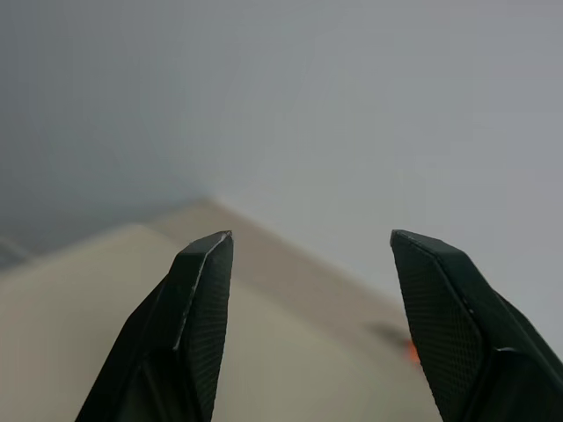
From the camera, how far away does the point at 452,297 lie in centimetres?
6.7

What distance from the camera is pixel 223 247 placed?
91 millimetres

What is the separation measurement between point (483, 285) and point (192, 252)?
0.201 feet

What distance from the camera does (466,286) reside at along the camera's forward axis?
2.66 inches

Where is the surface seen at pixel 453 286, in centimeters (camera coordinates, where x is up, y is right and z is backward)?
(-1.4, 3.4, -6.8)

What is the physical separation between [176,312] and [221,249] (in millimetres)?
28

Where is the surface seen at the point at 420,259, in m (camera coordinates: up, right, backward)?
(-0.011, 0.033, -0.083)

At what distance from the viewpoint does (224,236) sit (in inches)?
3.74

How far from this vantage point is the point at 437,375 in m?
0.07

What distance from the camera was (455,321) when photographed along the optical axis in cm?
6.6

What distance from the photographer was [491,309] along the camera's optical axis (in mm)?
63

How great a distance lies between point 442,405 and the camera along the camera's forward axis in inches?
2.84

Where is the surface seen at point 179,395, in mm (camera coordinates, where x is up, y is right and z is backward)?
(-33, -18, -62)

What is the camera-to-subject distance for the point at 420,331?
0.08 meters
